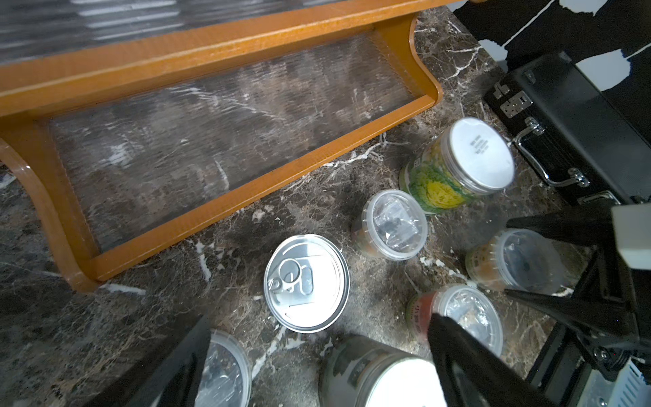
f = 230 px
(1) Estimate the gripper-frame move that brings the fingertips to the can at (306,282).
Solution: Using the gripper's own axes, the move from the fingertips to the can at (306,282) is 1.2 cm to the left, 6.2 cm down and 8.3 cm forward.
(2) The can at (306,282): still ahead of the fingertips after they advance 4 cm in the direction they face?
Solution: yes
